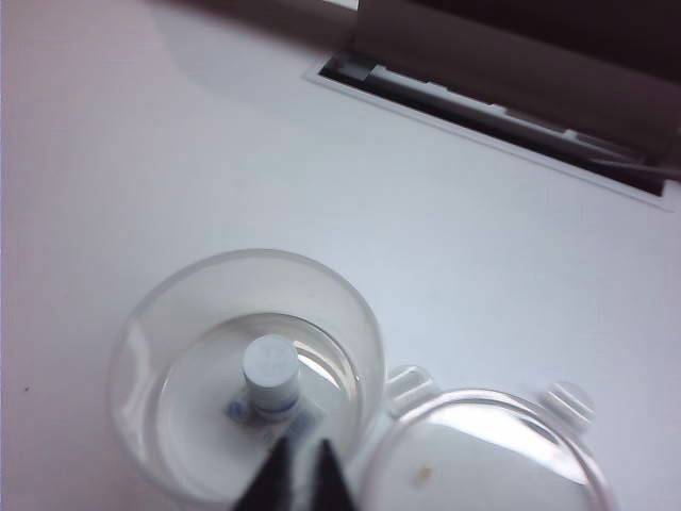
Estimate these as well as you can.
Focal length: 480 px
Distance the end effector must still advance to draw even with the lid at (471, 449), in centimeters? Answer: Something like 14.4 cm.
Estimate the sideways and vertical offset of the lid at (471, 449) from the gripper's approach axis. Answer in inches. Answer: Move the gripper 3.5 in right and 7.6 in down.
